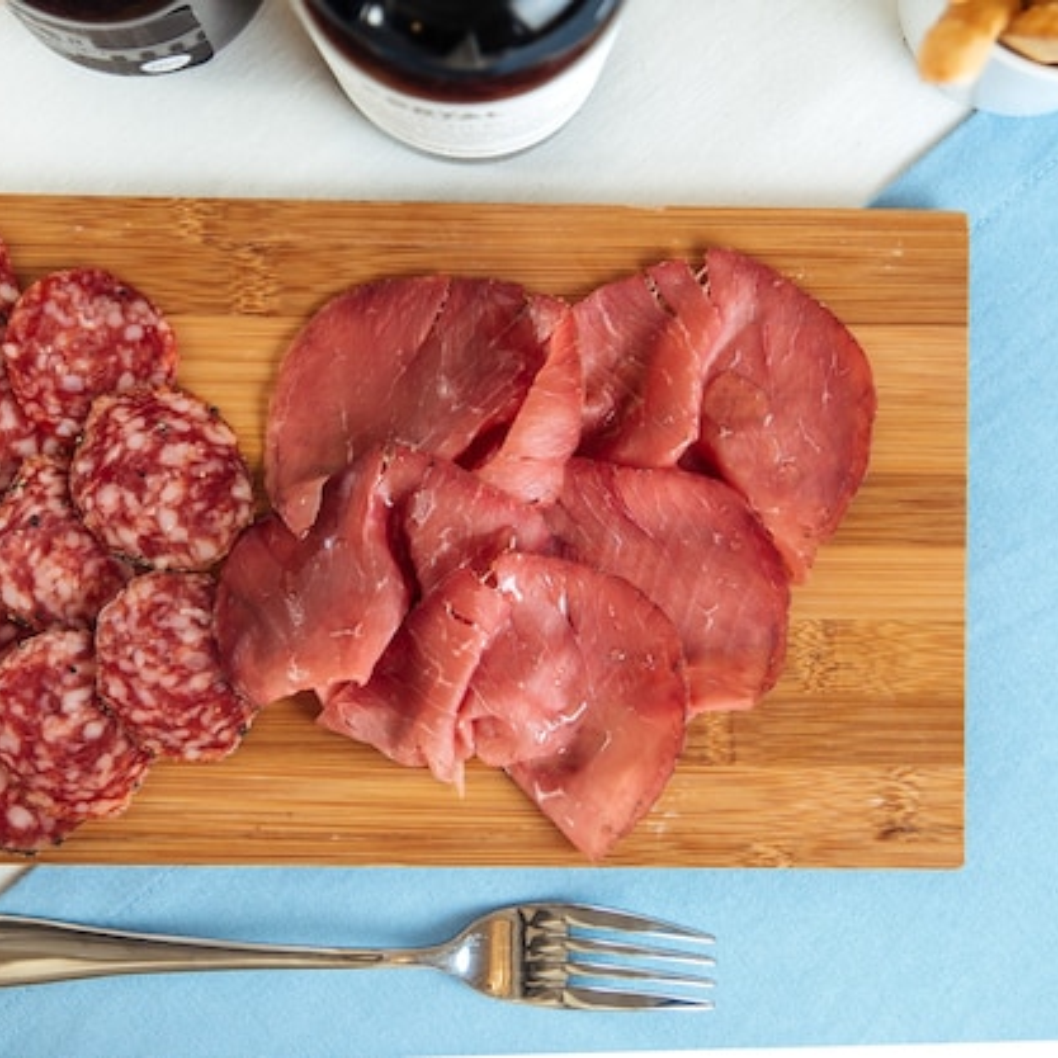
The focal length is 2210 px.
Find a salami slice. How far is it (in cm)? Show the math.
Location: (168, 668)
Opposite edges: (138, 577), (204, 759)
Size in the image = √((204 - 138)² + (759 - 577)²) = 194 px
Physical size ≈ 4.7 cm
Distance = focal length · physical size / size in the image = 2210 · 4.7 / 194 = 53.5 cm
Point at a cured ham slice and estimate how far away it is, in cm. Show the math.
Location: (534, 691)
Opposite edges: (338, 688), (683, 719)
Size in the image = √((683 - 338)² + (719 - 688)²) = 346 px
Physical size ≈ 8.3 cm
Distance = focal length · physical size / size in the image = 2210 · 8.3 / 346 = 53.0 cm
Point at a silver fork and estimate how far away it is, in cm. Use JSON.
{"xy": [470, 957], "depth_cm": 55.3}
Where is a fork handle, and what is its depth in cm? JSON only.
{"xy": [95, 955], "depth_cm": 54.9}
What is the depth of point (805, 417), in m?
0.538
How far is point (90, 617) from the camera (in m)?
0.540
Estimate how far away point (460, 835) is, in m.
0.546
